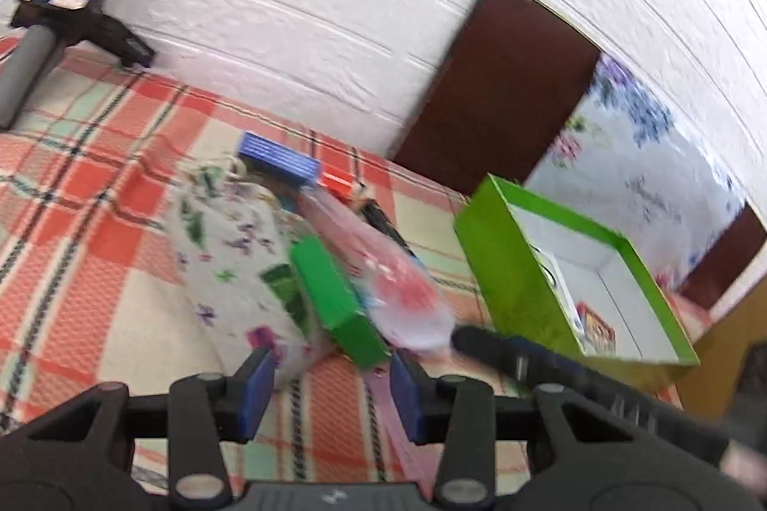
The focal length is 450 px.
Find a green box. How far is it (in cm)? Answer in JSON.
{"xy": [337, 305], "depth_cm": 20.6}
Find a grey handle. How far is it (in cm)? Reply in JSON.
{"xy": [24, 78], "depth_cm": 25.9}
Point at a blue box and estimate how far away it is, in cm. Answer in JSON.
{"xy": [280, 158], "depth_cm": 28.2}
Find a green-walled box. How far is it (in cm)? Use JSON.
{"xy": [518, 263], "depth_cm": 33.4}
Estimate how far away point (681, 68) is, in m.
0.403
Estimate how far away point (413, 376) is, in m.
0.114
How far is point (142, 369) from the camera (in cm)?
19.9
